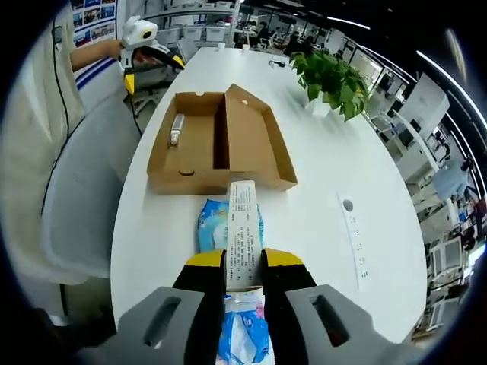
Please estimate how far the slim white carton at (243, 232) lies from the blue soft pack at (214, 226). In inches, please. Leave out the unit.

6.1

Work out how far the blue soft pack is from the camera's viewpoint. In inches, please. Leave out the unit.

10.5

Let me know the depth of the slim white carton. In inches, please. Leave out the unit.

5.0

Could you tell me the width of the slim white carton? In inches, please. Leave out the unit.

1.1

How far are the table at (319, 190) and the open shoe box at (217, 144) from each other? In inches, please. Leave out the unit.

11.9

